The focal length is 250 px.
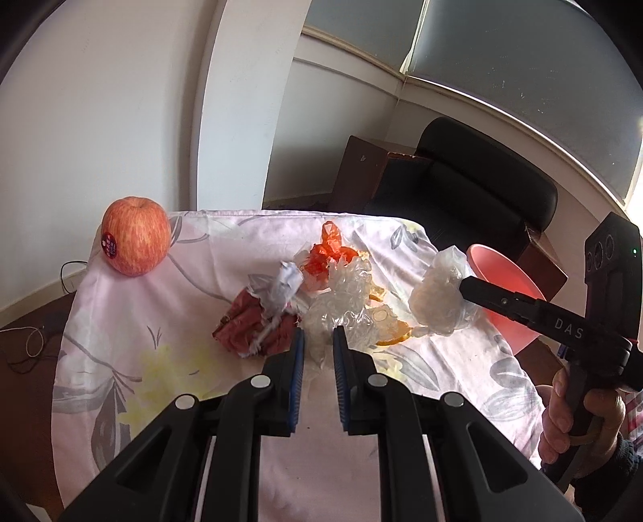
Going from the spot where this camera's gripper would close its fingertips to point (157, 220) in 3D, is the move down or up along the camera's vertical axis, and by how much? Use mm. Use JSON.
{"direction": "up", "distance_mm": 86}

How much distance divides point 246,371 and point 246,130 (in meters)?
0.750

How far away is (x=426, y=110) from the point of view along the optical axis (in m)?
1.195

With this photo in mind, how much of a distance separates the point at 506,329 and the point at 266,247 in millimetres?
362

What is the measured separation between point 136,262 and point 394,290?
29.3 cm

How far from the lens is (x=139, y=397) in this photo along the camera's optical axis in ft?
0.426

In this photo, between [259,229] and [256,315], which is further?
[259,229]

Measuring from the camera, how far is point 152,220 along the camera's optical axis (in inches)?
7.73

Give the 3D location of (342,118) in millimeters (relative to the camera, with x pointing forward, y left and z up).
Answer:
(1169, -129, 846)

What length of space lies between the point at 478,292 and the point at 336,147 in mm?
1362

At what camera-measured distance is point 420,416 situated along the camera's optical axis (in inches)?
2.64

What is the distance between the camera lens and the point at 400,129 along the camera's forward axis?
4.576 feet

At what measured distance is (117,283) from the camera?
0.192 m

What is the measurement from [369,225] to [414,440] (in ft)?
1.157

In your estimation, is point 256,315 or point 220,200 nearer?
point 256,315

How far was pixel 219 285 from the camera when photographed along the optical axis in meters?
0.235

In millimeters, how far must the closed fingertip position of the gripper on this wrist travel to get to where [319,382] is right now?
80

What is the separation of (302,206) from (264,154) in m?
0.611

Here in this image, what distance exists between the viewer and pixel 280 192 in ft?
4.190

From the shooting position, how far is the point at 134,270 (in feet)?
0.638

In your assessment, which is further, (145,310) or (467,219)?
(467,219)

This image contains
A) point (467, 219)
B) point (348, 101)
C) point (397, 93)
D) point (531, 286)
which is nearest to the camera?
point (531, 286)

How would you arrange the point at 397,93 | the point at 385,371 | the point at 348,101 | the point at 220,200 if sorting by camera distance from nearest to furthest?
the point at 385,371 → the point at 220,200 → the point at 348,101 → the point at 397,93

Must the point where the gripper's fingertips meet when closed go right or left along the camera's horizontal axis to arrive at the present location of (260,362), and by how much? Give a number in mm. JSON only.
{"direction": "left", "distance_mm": 47}

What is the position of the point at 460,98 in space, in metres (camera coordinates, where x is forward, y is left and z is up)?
(0.966, -0.801, 0.983)

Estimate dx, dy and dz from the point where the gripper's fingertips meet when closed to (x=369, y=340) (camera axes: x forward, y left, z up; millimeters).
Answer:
(22, -33, -9)

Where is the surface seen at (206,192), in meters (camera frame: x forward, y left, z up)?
(0.735, 0.376, 0.267)
